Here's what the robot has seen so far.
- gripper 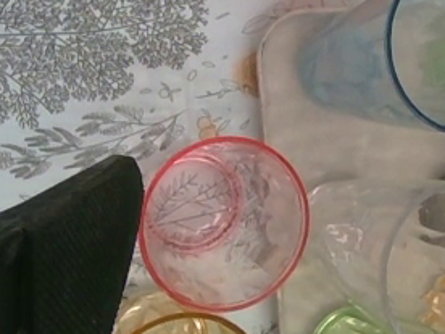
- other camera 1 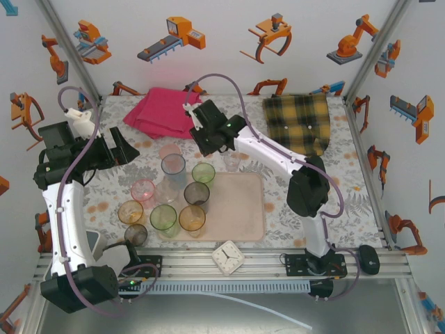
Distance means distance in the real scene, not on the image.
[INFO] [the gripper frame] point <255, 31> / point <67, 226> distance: 30 centimeters
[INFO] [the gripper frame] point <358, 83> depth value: 31 centimeters
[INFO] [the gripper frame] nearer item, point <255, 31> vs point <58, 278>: Point <58, 278>
